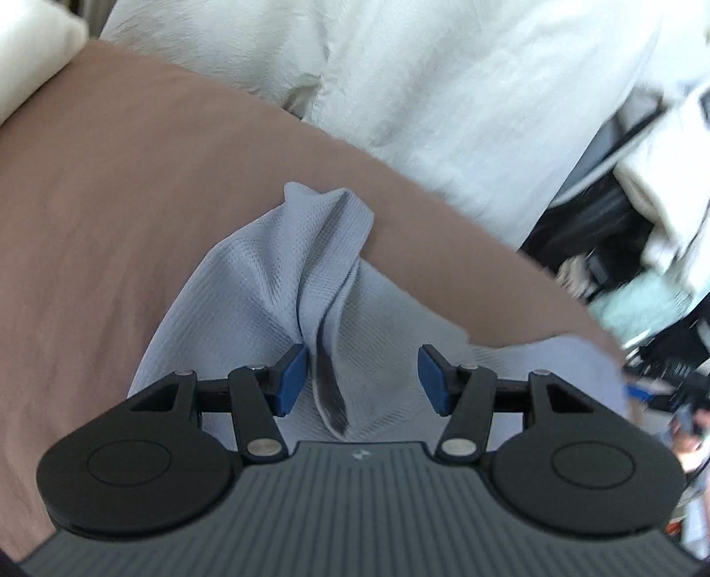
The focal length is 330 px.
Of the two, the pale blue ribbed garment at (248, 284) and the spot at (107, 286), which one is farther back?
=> The pale blue ribbed garment at (248, 284).
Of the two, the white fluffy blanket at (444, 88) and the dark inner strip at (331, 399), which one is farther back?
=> The white fluffy blanket.
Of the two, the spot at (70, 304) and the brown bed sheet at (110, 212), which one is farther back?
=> The brown bed sheet at (110, 212).
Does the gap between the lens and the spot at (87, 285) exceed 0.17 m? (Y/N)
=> N
